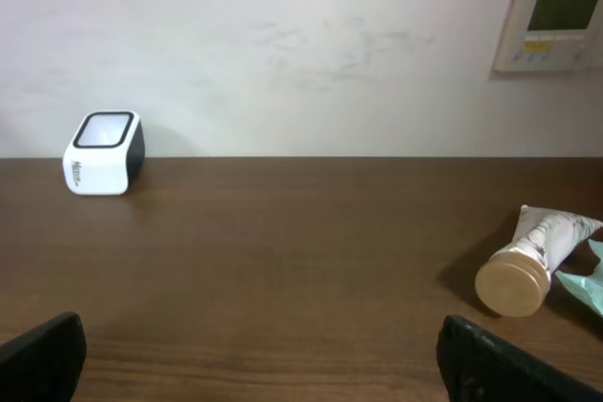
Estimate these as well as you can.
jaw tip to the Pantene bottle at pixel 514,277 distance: 0.284 metres
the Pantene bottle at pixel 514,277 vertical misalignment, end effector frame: down by 0.106 metres
